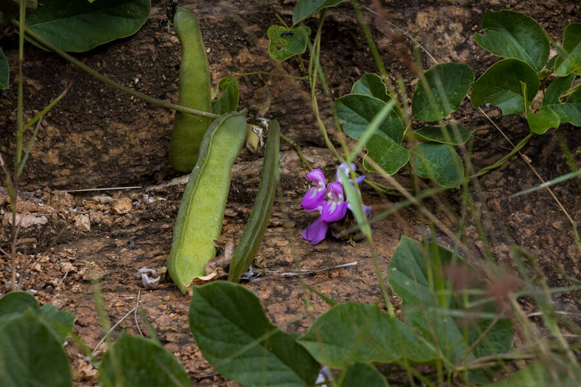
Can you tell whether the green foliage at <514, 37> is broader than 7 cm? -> no
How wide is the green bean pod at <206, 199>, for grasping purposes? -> 2.8 cm
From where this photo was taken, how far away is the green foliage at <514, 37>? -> 57.0 cm
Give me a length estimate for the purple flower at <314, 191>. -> 2.9 cm
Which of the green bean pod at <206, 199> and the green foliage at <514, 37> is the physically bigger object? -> the green bean pod
